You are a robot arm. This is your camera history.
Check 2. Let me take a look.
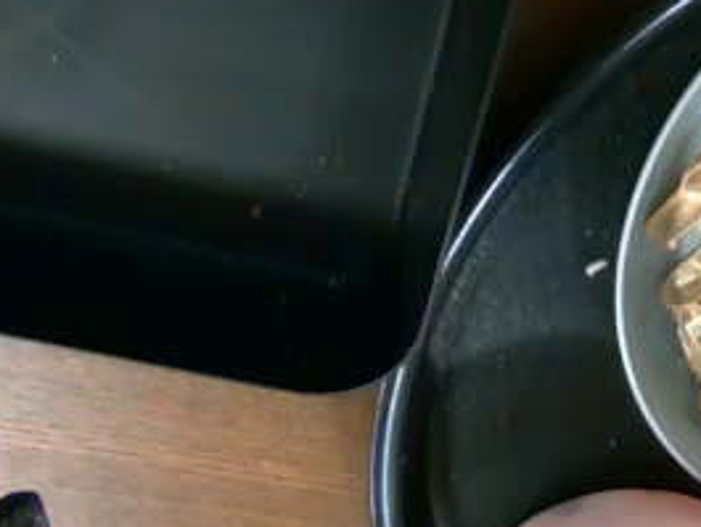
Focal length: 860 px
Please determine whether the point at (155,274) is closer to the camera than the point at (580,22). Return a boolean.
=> False
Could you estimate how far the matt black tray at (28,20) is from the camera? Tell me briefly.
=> 21.2 centimetres, roughly.
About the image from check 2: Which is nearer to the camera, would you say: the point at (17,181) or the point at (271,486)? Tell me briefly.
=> Looks like the point at (17,181).
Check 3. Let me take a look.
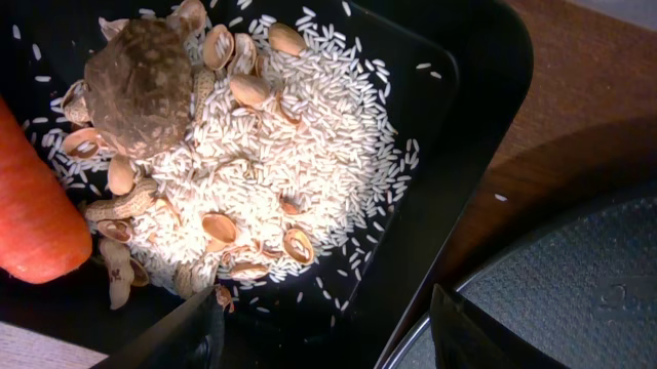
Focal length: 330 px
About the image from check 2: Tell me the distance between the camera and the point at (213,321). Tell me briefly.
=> I'd estimate 22.5 centimetres.
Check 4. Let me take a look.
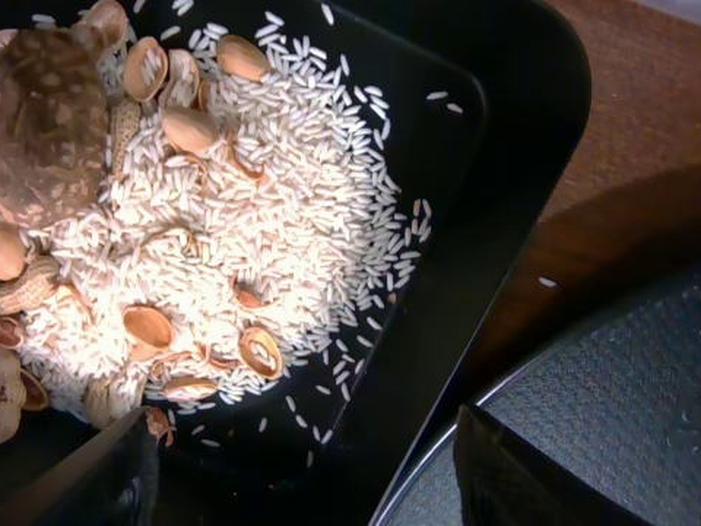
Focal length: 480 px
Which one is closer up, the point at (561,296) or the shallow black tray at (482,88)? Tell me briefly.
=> Pretty sure it's the shallow black tray at (482,88).
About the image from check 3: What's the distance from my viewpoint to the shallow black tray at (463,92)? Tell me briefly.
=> Approximately 15.3 centimetres.
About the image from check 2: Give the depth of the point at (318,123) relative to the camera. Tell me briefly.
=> Roughly 21.6 centimetres from the viewpoint.
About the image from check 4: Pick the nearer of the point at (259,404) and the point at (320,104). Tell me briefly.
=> The point at (320,104) is closer to the camera.
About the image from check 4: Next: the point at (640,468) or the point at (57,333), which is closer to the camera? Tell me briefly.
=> The closer one is the point at (57,333).
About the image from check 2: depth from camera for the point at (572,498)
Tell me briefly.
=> 26.5 centimetres from the camera.
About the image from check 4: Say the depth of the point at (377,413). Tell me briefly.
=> Maybe 16.8 centimetres.
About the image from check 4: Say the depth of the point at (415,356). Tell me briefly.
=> It's roughly 16.0 centimetres from the lens.
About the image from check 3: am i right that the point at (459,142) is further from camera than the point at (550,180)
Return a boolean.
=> False
